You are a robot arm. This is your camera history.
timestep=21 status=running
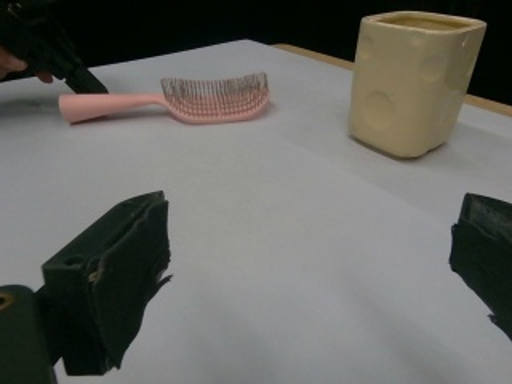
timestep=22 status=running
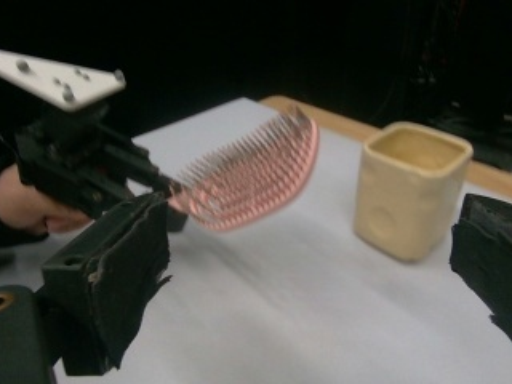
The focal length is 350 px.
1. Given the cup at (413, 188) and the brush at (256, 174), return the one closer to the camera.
Looks like the brush.
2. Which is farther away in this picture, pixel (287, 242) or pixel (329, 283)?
Pixel (287, 242) is farther.
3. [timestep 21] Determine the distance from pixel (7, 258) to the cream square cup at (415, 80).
Straight line: 31.0cm.
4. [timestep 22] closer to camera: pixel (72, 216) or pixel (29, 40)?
Pixel (72, 216), I think.
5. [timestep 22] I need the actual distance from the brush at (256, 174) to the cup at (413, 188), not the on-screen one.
14.0cm or so.
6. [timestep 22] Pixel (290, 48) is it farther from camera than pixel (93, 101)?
Yes
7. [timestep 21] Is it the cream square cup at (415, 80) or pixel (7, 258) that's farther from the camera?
The cream square cup at (415, 80), I'd say.
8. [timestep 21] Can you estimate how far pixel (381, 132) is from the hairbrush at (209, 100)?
~19.4cm
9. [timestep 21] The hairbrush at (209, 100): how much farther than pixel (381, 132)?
Depth difference is 8.9cm.
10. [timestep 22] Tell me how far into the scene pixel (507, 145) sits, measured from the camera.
Depth: 169.5cm.
